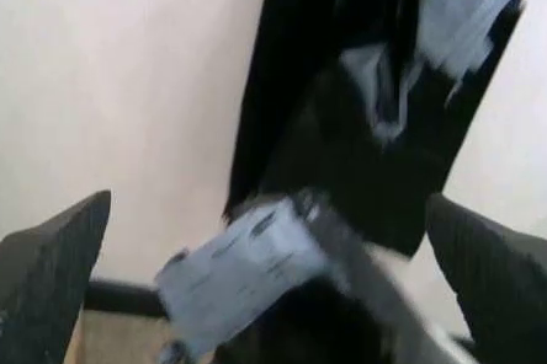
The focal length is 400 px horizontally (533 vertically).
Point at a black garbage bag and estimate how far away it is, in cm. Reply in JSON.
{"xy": [391, 12], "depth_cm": 38.0}
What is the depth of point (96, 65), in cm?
51.4
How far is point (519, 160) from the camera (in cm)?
63.1
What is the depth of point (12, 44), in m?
0.493
